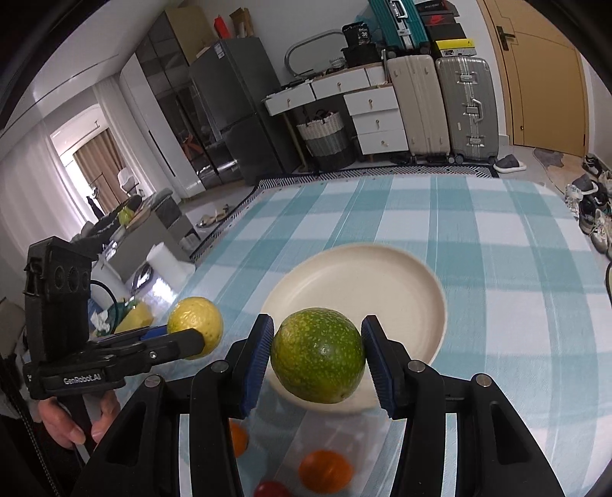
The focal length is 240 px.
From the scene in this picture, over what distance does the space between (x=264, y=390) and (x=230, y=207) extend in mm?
2589

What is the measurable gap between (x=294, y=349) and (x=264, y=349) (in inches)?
0.54

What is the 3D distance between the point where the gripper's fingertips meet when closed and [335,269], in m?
0.202

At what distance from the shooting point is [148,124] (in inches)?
99.83

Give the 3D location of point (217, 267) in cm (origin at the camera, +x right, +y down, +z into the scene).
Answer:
(-21.3, 0.6, 47.4)

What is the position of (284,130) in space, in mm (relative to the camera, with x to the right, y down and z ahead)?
(-382, -1543, 2382)

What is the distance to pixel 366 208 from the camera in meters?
0.445

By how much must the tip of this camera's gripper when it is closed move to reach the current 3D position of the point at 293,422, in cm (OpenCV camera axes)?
(-2.6, 12.9, 7.7)

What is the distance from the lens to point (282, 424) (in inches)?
8.13

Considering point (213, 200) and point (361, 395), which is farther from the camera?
point (213, 200)

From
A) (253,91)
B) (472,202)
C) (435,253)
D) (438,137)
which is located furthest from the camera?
(253,91)

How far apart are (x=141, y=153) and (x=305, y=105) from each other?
9.544 feet

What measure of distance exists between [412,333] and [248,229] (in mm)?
444

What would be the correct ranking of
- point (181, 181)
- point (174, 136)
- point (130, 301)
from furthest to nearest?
point (181, 181) > point (174, 136) > point (130, 301)

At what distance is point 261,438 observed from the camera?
0.199m

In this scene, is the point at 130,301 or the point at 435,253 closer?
the point at 435,253

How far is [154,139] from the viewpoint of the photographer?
8.962 feet

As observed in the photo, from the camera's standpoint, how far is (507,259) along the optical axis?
0.805 feet

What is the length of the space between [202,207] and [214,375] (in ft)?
11.110

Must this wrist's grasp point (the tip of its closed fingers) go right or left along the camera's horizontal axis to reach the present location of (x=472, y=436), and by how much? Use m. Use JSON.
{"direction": "right", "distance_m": 0.047}

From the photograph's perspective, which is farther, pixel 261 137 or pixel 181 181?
pixel 181 181

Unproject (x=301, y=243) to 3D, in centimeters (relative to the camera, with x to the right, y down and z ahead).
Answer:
(-2.8, -3.9, 43.1)

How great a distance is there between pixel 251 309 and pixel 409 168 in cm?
184.4

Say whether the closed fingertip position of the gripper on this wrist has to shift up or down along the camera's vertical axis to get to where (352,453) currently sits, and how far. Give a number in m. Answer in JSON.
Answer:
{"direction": "down", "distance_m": 0.140}

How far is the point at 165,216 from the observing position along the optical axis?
165.8cm

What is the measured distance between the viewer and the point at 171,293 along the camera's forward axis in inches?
26.82

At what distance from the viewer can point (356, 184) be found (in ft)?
1.744
